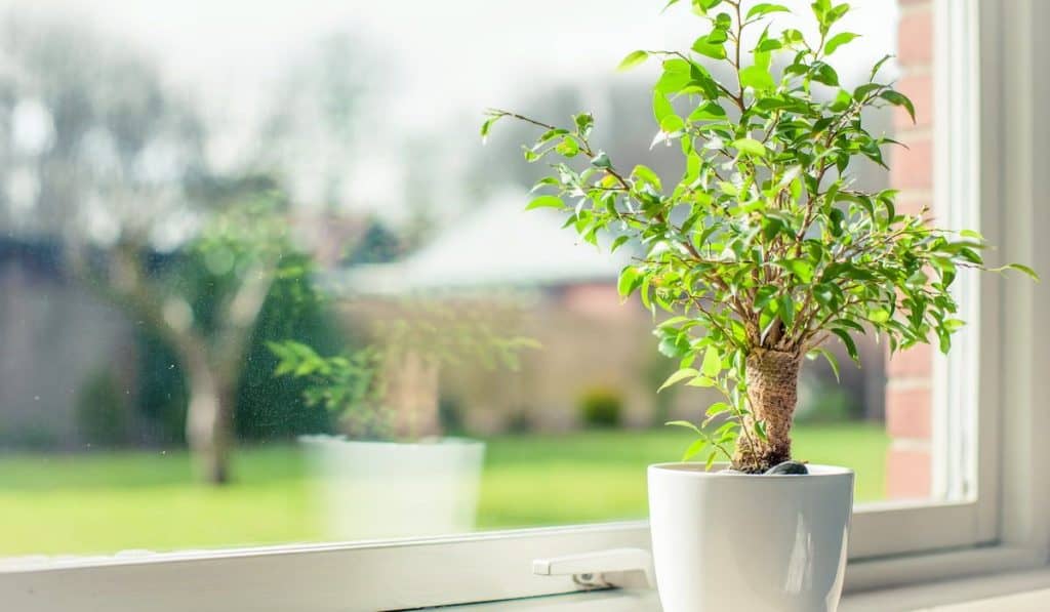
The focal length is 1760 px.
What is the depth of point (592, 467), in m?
1.40
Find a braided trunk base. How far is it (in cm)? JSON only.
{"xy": [769, 409], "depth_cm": 120.1}
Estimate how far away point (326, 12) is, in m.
1.28
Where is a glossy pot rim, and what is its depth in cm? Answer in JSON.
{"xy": [723, 476], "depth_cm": 116.0}
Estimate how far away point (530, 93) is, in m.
1.38
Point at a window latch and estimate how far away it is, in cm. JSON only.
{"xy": [602, 568], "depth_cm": 131.7}
